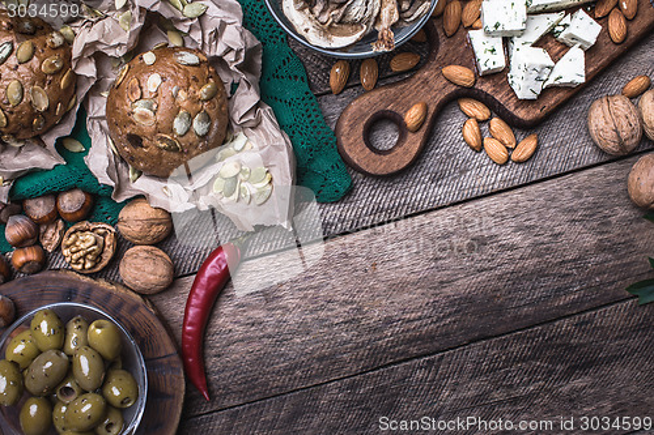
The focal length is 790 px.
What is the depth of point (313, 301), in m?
0.597
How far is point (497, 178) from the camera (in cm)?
59.8
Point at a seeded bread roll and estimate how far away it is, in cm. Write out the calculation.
Position in the image: (166, 110)
Endpoints: (134, 166), (199, 51)
Span in pixels = sqrt((199 - 134)^2 + (166 - 51)^2) = 132 px
Actual span ≈ 9.0 cm
Depth = focal length * actual span / span in pixels = 790 * 9.0 / 132 = 53.9 cm
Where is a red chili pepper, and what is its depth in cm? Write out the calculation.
Position in the image: (203, 310)
Endpoints: (189, 378), (220, 246)
Span in pixels = sqrt((220 - 189)^2 + (378 - 246)^2) = 136 px
Actual span ≈ 9.9 cm
Depth = focal length * actual span / span in pixels = 790 * 9.9 / 136 = 57.5 cm
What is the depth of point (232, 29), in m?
0.561
